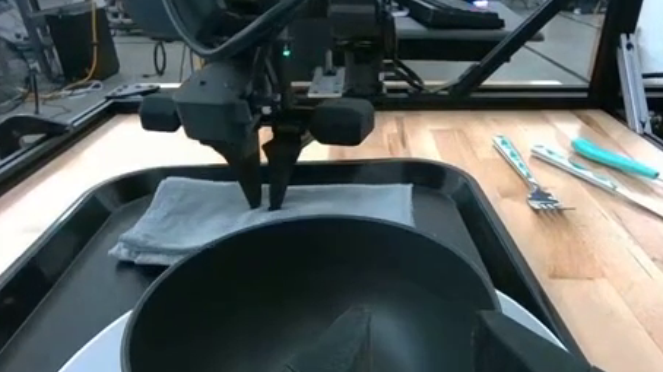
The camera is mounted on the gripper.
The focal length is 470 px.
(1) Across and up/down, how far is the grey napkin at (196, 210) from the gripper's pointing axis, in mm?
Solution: Left by 175 mm, down by 60 mm
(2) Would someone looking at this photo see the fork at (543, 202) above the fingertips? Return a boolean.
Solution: True
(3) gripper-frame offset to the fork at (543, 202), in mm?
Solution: Right by 146 mm, down by 63 mm, forward by 346 mm
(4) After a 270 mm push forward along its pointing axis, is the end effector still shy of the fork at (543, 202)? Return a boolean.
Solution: True
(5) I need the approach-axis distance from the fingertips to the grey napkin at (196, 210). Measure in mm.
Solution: 306 mm
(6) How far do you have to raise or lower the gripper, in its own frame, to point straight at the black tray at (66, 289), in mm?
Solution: Down by 95 mm
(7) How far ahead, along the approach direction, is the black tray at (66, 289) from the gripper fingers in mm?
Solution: 216 mm
